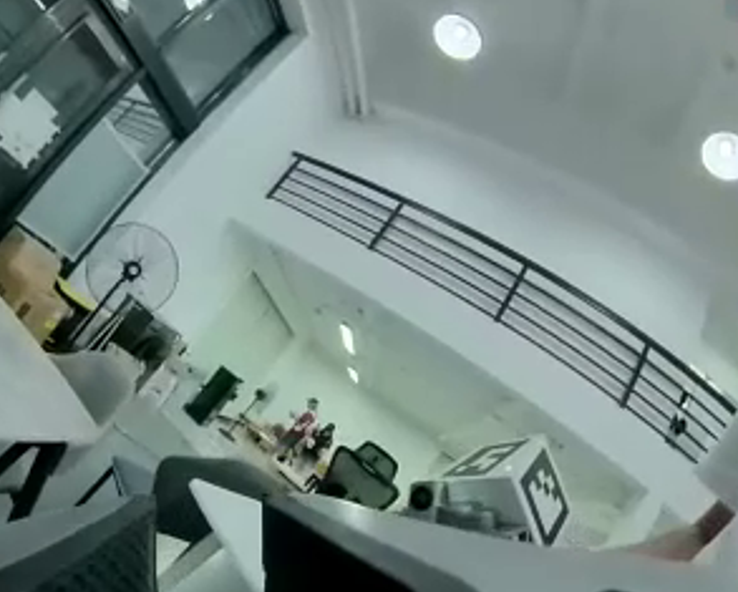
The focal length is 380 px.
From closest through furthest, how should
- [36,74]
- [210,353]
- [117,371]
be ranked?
[117,371] → [36,74] → [210,353]

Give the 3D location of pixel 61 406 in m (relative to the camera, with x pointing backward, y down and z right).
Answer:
(-0.573, 0.231, -0.601)

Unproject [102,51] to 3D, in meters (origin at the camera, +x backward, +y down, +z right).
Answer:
(-2.328, -2.142, -2.010)

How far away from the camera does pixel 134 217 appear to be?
3.093 m

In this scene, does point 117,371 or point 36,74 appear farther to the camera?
point 36,74

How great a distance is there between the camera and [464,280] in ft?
13.740

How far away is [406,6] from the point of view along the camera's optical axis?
3707 mm

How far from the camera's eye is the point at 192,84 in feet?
11.015

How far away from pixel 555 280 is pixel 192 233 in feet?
12.757

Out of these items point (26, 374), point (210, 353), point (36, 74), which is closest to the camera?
point (26, 374)

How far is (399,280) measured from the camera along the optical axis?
4.171 m

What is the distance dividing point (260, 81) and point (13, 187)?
8.981ft

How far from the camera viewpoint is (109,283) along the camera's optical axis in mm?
2707

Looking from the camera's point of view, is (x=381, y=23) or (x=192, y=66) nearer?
(x=192, y=66)

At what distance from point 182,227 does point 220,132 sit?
43.40 inches

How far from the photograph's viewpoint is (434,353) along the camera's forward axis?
4247mm

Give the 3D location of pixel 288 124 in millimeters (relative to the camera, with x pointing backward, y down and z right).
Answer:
(-4444, -2117, -875)

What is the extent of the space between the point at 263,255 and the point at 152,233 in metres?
2.032

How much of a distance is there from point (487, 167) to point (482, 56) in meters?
1.276

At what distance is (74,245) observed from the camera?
2880mm

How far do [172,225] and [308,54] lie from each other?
2616 millimetres

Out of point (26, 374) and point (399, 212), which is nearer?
point (26, 374)

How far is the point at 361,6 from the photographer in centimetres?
386.7
